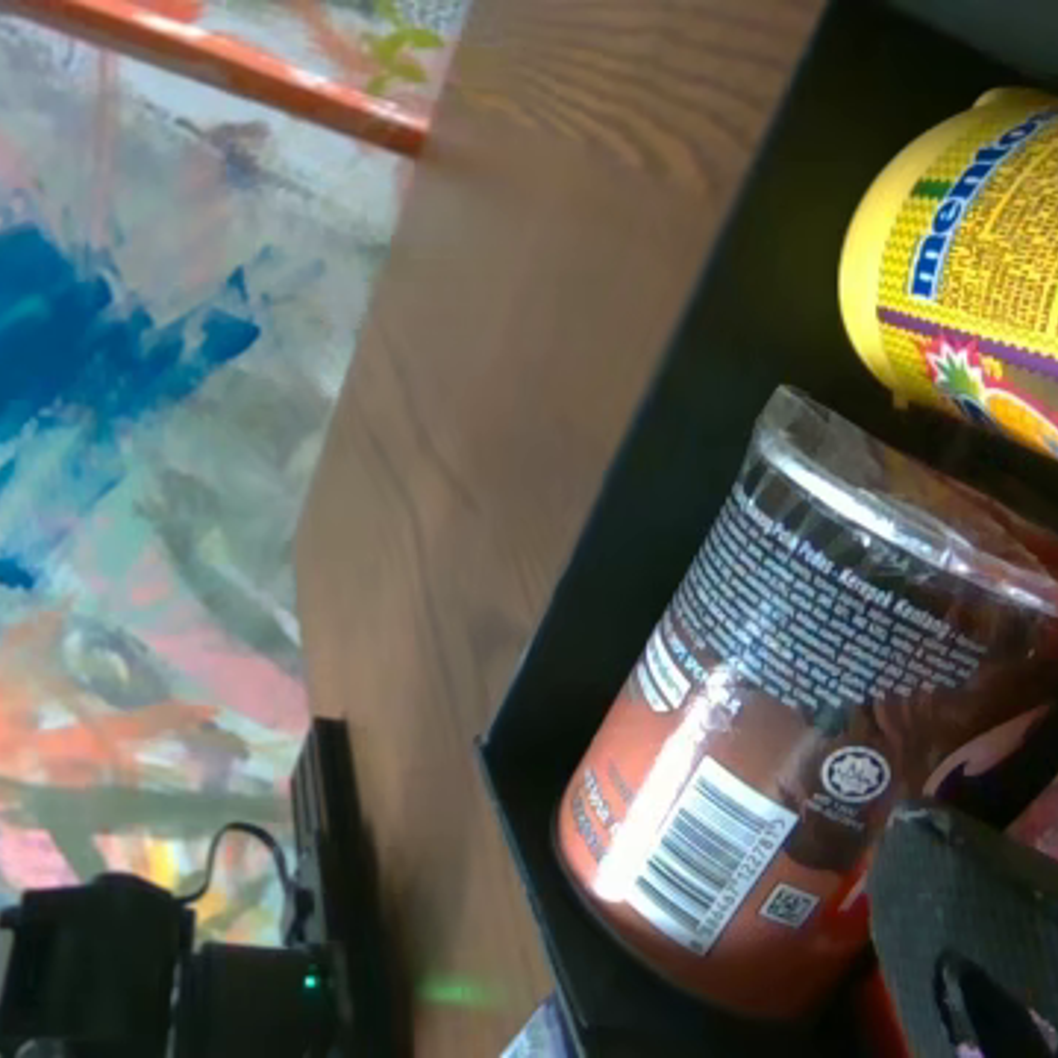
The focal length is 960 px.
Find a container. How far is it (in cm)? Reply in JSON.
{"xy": [880, 618], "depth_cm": 15.2}
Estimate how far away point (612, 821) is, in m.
0.189
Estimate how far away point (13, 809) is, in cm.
115.5
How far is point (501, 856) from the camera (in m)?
0.383
